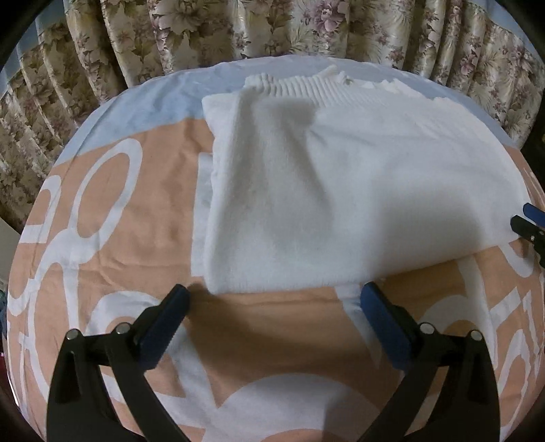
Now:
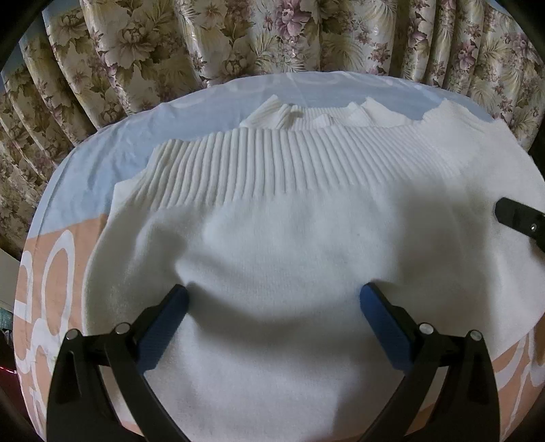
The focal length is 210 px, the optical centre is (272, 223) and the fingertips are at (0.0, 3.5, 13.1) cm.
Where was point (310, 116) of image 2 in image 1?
[358, 83]
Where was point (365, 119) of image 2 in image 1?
[396, 90]
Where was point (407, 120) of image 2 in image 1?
[424, 97]
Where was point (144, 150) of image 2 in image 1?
[221, 85]
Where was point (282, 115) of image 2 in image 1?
[341, 77]
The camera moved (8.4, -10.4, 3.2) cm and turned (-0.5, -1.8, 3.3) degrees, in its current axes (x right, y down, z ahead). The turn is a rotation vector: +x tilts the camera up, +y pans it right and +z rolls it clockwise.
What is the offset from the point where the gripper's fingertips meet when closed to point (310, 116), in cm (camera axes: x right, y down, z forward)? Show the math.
Match in image 1: (358, 83)
Lens distortion: too large to triangulate
Depth ≈ 20.6 cm
Right of the camera ≈ 4.2 cm
Down from the camera ≈ -11.6 cm
From the fingertips = (right, down, depth) - fingertips = (4.2, -11.6, 20.6) - (0.0, 3.5, 13.1) = (4.2, -15.1, 7.5) cm
Between the fingers? no
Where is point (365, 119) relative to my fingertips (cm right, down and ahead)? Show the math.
Match in image 1: (396, 90)
Lens distortion: too large to triangulate
Depth ≈ 19.3 cm
Right of the camera ≈ 10.1 cm
Down from the camera ≈ -11.4 cm
From the fingertips = (right, down, depth) - fingertips = (10.1, -11.4, 19.3) - (0.0, 3.5, 13.1) = (10.1, -14.9, 6.2) cm
Between the fingers? no
